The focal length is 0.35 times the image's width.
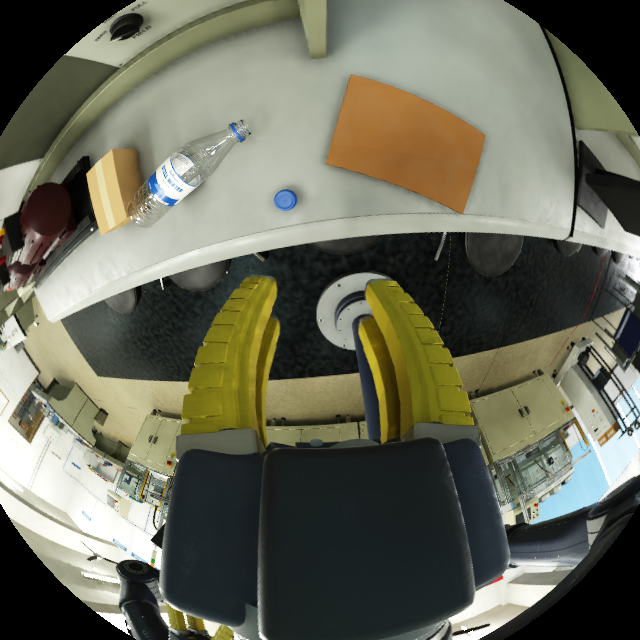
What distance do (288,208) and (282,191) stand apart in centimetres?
2.6

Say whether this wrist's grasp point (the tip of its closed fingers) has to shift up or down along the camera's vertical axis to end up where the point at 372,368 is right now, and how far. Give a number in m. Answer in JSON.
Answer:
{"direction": "down", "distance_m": 0.037}

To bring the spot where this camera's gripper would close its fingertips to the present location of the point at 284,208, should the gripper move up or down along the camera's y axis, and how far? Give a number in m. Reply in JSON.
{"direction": "up", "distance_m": 0.145}

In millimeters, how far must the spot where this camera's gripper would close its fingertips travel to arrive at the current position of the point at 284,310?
1195

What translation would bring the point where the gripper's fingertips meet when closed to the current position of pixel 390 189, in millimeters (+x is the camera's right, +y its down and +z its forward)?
(99, -177, 119)

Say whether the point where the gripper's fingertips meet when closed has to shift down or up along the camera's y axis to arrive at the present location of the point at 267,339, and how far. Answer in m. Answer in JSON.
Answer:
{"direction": "down", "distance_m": 0.019}

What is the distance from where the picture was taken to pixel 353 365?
157.7 centimetres

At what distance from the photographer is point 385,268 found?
45.62 inches

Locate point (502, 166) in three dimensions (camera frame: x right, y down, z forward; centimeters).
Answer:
(30.2, -25.4, 21.5)

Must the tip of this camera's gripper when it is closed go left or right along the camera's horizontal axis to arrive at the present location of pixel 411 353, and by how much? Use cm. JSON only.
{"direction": "right", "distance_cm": 3.7}

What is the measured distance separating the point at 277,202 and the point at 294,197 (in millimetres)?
24

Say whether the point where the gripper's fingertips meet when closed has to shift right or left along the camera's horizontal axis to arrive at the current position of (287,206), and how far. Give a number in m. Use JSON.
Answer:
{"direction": "left", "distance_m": 0.045}

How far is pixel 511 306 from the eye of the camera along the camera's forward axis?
4.137 feet

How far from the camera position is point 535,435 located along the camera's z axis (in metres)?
1.161

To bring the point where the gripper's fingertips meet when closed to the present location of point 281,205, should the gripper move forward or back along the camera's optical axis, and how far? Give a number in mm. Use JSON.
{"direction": "forward", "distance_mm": 126}

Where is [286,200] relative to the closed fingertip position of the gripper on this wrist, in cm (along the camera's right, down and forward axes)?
(-4.6, -15.4, 12.2)

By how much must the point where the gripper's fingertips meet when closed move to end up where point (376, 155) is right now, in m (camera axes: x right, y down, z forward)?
(0.075, -0.212, 0.086)

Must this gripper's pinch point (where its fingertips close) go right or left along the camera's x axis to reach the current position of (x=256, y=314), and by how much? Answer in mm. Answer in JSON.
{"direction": "left", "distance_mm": 31}

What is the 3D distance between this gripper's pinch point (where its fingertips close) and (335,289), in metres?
1.060

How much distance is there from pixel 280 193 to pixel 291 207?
0.99 inches
